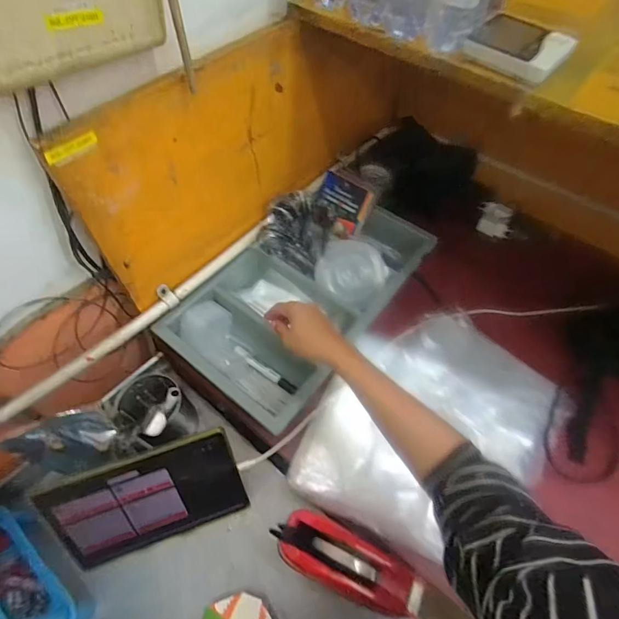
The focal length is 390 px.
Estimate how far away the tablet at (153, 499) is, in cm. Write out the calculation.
Endpoints: (53, 531), (235, 459)
Real span ≈ 28.0 cm
Span in pixels = √((235 - 53)² + (531 - 459)²) = 196 px
Distance = focal length × real span / span in pixels = 390 × 28.0 / 196 = 55.7 cm
